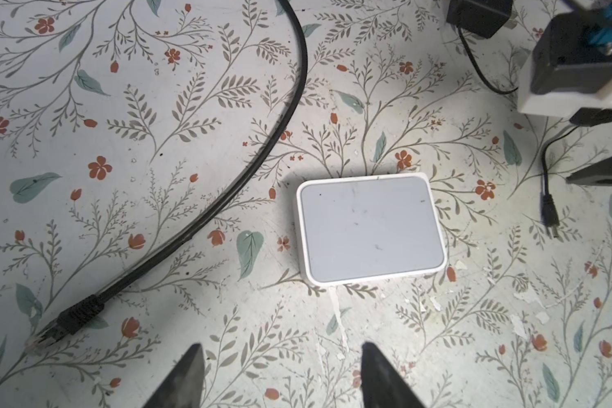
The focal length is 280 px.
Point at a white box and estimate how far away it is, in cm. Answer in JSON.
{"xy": [367, 224], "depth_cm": 19.7}
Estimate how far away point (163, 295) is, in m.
0.19
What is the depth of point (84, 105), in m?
0.22
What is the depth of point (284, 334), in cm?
19.3
